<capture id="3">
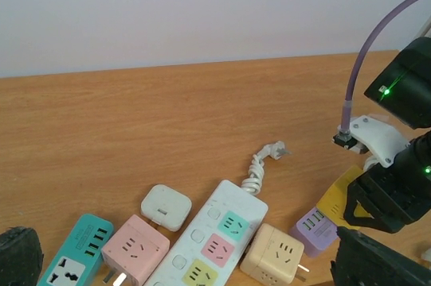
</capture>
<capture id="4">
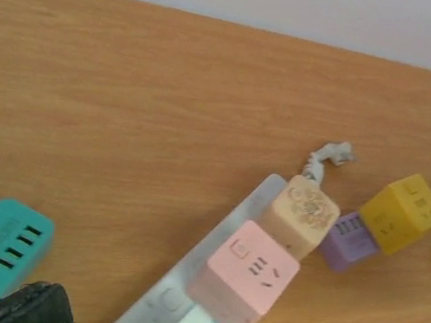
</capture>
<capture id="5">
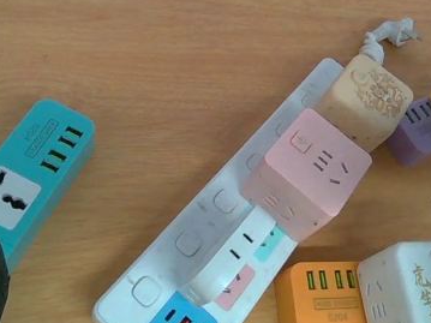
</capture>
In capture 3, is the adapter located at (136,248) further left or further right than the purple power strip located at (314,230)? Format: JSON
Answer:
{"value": "left"}
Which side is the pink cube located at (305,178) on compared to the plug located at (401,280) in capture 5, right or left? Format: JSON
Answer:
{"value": "left"}
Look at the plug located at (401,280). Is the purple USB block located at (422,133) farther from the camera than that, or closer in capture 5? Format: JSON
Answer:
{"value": "farther"}
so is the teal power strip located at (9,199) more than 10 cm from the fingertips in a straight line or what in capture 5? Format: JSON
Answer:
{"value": true}
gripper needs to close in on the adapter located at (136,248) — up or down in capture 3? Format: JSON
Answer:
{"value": "down"}
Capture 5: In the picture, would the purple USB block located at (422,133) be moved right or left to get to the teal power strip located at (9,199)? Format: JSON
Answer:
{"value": "left"}
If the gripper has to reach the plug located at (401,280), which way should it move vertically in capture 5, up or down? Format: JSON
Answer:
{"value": "down"}
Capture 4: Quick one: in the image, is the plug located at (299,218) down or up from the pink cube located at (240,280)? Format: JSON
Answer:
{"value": "up"}
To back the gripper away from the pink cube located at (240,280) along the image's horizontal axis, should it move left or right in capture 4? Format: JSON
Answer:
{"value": "right"}
